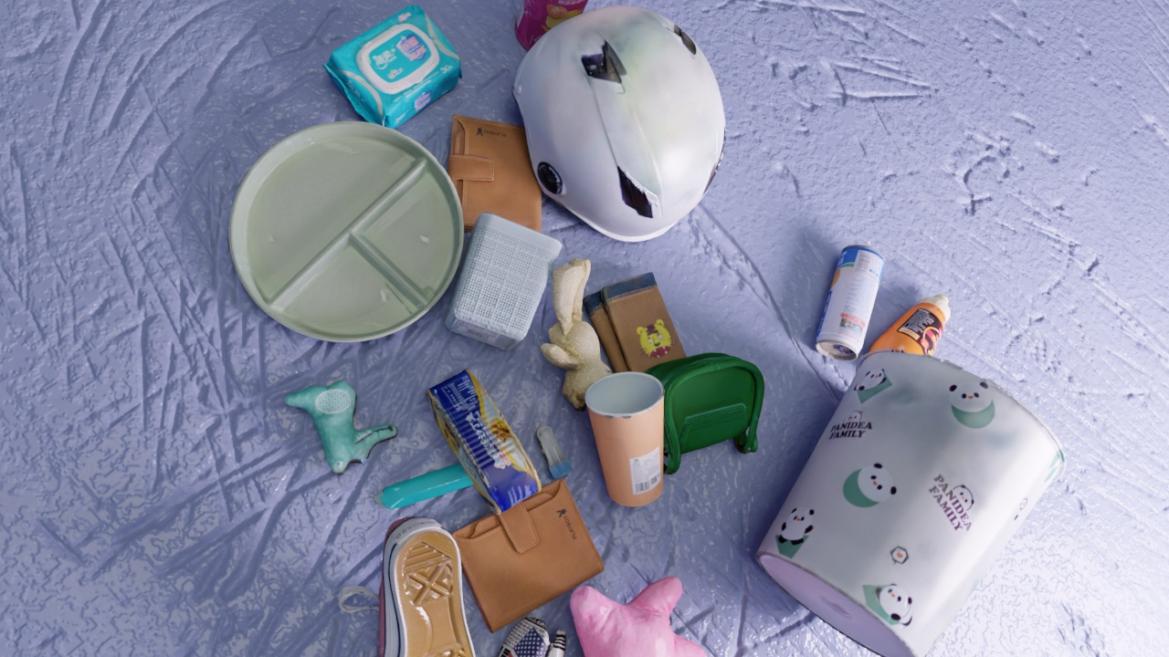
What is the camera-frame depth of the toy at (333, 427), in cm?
81.9
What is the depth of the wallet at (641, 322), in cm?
93.0
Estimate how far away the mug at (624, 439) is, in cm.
85.0
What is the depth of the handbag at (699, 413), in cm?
90.0
